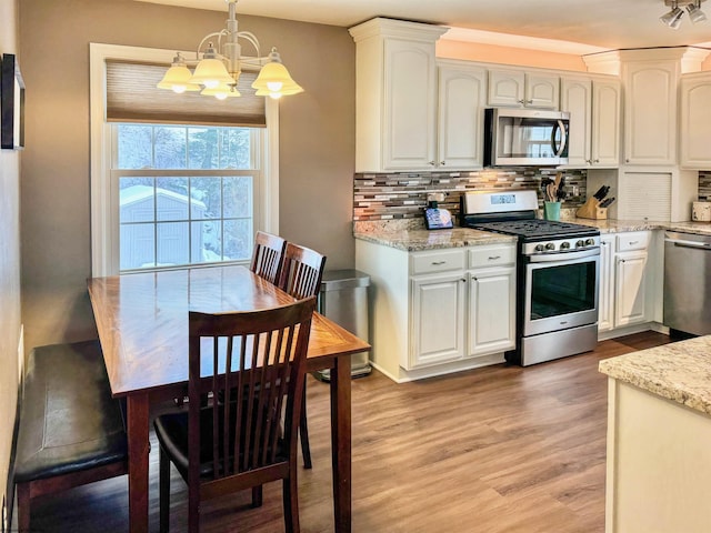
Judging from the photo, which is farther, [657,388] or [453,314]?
[453,314]

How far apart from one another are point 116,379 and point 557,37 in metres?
4.11

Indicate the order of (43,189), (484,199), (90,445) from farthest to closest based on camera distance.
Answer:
(484,199) → (43,189) → (90,445)

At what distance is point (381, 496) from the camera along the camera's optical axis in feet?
8.33

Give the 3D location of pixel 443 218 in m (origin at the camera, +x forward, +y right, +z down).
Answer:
(4.48, 0.68, -0.37)

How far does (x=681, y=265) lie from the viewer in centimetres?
466

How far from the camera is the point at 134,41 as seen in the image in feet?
11.3

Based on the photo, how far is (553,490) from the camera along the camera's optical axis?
2.59 m

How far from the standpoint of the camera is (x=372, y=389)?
378cm

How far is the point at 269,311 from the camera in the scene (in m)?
1.85

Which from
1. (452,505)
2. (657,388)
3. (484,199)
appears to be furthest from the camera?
(484,199)

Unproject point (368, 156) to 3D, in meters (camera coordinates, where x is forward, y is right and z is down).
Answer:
(4.12, 0.09, -0.78)

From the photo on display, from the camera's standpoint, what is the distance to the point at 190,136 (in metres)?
3.73

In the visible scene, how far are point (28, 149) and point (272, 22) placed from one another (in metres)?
1.72

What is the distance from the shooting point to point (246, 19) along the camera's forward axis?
377cm

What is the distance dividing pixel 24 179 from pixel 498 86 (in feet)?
10.6

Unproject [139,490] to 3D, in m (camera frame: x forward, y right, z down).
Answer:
(1.84, -0.69, 0.71)

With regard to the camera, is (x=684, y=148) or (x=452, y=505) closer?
(x=452, y=505)

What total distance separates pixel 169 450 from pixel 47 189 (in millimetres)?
2024

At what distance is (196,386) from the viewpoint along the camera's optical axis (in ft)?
5.95

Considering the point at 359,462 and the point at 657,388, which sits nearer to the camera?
the point at 657,388

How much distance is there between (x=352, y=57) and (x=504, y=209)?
5.70 ft

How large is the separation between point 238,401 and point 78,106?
2.35 meters
